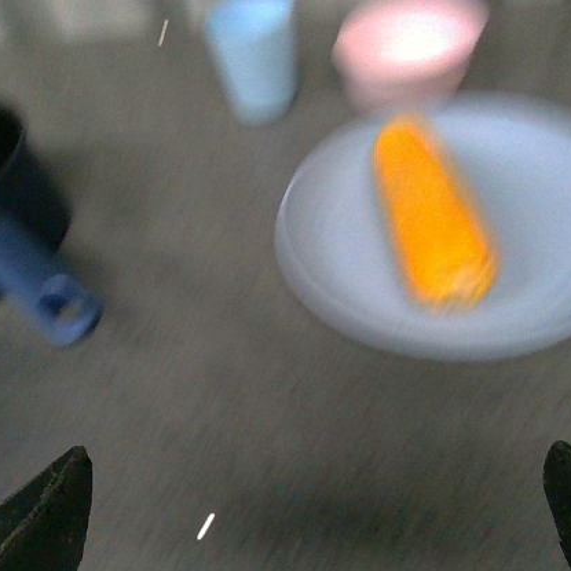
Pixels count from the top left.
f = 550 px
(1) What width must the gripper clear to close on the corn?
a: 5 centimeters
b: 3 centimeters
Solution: a
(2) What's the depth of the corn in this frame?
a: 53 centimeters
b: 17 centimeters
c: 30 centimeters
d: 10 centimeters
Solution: c
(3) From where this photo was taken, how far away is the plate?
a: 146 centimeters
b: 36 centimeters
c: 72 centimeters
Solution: b
